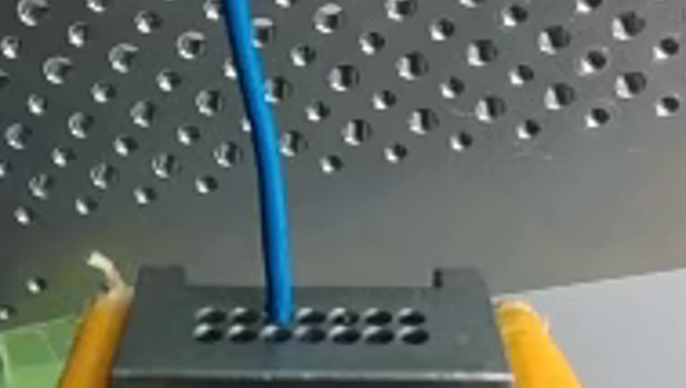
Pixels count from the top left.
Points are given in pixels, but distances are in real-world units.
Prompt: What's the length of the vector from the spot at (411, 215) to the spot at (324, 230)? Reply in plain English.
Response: Taking depth into account, the spot at (411, 215) and the spot at (324, 230) are 2.9 centimeters apart.

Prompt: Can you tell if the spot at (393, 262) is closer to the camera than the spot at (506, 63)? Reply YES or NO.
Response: NO

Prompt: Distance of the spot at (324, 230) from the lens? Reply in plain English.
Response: The distance between the lens and the spot at (324, 230) is 35.5 centimeters.

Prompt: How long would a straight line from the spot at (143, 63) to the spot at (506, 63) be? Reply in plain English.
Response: Taking depth into account, the spot at (143, 63) and the spot at (506, 63) are 10.4 centimeters apart.

